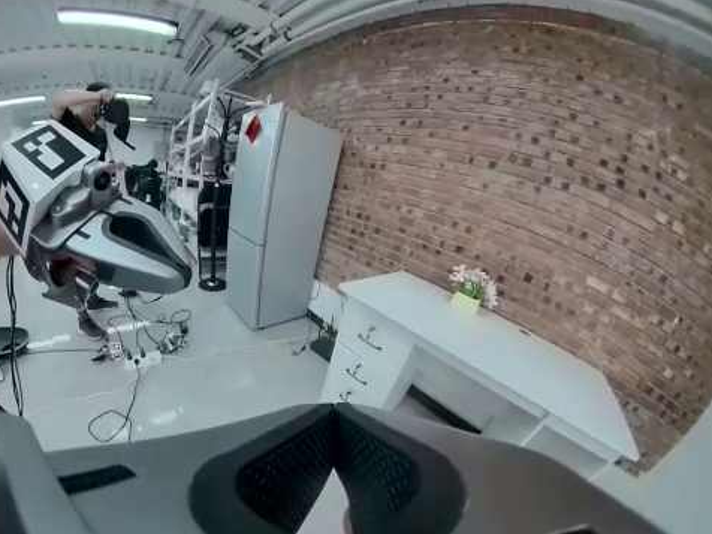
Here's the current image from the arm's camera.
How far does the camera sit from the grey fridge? Around 1.44 metres.
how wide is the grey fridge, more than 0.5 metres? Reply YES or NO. YES.
